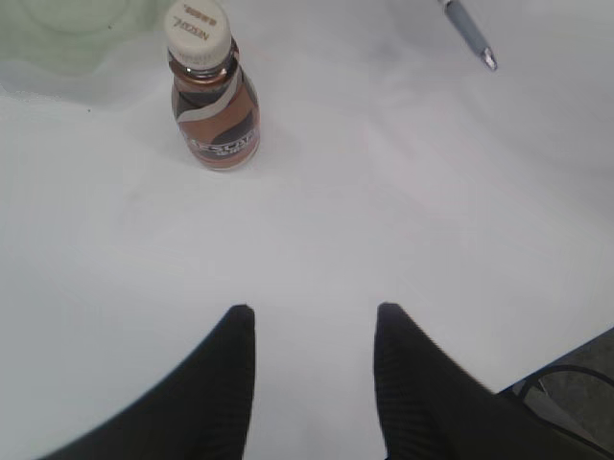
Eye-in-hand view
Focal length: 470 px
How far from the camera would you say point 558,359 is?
Approximately 41 centimetres.
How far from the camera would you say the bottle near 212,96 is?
Approximately 27 centimetres.
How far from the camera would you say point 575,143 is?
Approximately 42 centimetres.
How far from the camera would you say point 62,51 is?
Approximately 39 centimetres.
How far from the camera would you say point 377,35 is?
Approximately 42 centimetres.
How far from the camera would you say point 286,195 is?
Approximately 39 centimetres.
